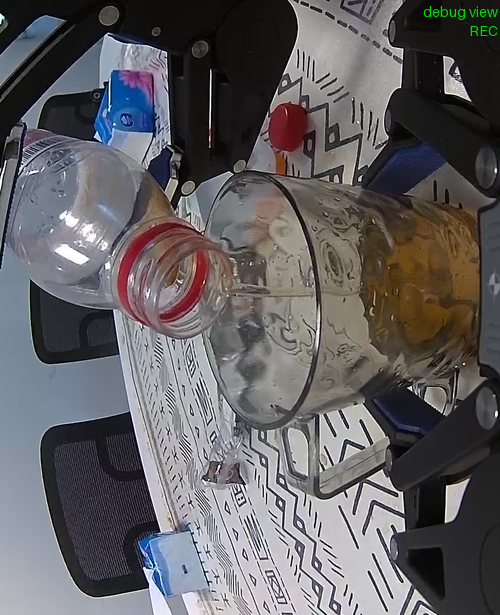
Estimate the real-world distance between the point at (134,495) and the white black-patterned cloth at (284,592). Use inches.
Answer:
29.2
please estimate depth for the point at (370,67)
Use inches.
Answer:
7.4
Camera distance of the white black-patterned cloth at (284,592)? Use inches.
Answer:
12.4
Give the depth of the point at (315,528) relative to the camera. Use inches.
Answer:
10.5
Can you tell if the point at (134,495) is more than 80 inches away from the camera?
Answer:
No
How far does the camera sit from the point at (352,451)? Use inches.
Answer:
9.0
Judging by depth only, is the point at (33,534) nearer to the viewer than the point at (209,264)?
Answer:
No
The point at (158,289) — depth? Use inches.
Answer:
4.7
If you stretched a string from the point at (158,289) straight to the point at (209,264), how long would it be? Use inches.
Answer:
0.7
